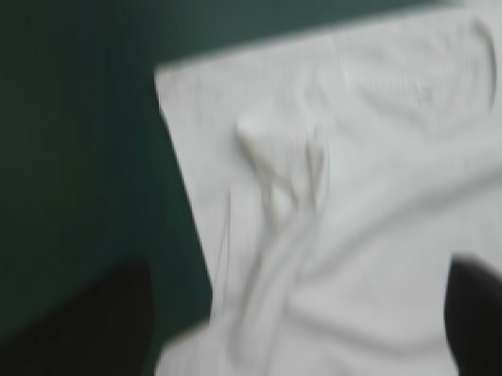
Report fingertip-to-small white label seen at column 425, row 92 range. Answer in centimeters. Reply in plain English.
Something like 34.2cm.

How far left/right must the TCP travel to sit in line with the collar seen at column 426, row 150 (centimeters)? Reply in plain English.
For the collar seen at column 426, row 150: 11.3cm to the right.

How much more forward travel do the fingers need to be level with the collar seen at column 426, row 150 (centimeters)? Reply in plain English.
28.6cm ahead.

